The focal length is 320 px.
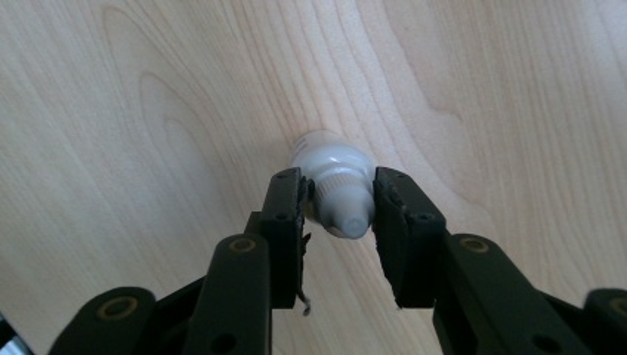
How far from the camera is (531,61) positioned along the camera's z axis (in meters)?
0.154

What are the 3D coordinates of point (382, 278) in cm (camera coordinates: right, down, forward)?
(3.8, 5.6, 17.6)

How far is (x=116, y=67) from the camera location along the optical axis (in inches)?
5.52

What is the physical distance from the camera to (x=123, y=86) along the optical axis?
142 mm

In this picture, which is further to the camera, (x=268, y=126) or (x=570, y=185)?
(x=570, y=185)

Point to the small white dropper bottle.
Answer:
(336, 184)

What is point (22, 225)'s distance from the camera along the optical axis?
154 mm

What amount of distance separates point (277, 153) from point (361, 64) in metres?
0.057

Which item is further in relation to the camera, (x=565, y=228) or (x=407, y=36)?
(x=565, y=228)

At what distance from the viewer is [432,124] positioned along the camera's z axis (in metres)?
0.158

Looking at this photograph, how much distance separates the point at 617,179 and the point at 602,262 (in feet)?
0.165

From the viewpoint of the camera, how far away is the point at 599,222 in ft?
0.589

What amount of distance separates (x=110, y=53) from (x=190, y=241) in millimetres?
93

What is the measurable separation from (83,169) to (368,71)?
5.55 inches

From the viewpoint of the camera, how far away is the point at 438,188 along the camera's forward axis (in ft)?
0.545

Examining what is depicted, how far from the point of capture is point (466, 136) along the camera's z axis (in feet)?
0.527

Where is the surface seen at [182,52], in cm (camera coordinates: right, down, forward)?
(-5.7, -5.5, 14.1)
